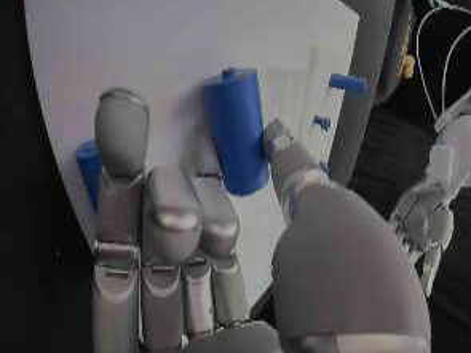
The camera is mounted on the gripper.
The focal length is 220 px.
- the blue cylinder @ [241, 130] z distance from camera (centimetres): 12
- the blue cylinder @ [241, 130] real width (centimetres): 3
